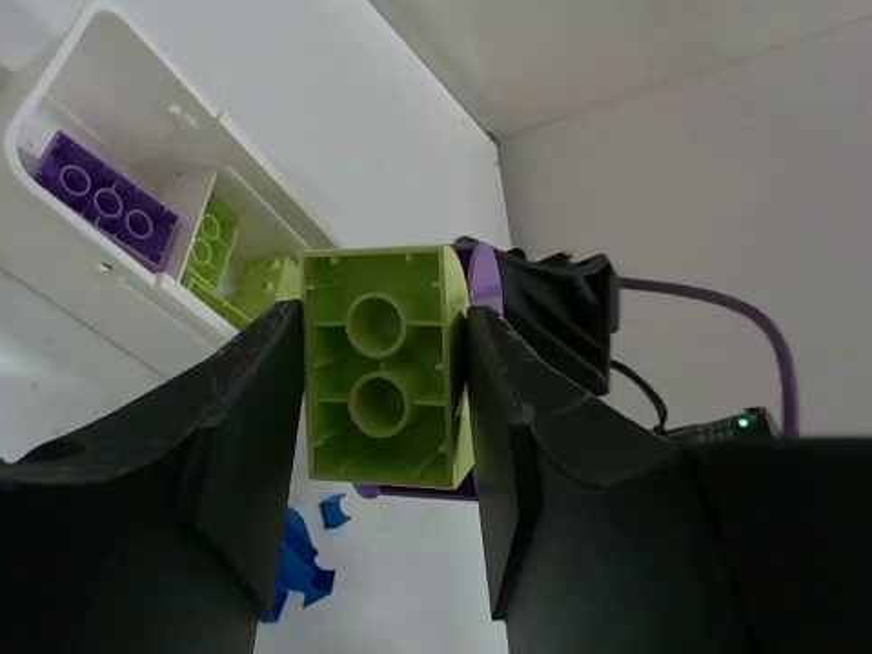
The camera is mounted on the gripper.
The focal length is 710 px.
- Pulled directly away from the camera, would the green brick near x=381, y=308 lead the way ahead of the purple brick near x=70, y=172?
- No.
- Seen from the camera, in which direction would pushing the purple brick near x=70, y=172 sideways never bring it nearer to the green brick near x=381, y=308: right or left?
- Left.
- To help someone find the green brick near x=381, y=308, should I tell them to look left of the purple brick near x=70, y=172 in the image?
- No.
- Suppose the gripper picks items starting from the bottom of the frame and working up. Which of the green brick near x=381, y=308 or the purple brick near x=70, y=172 does it pick second?
- The purple brick.
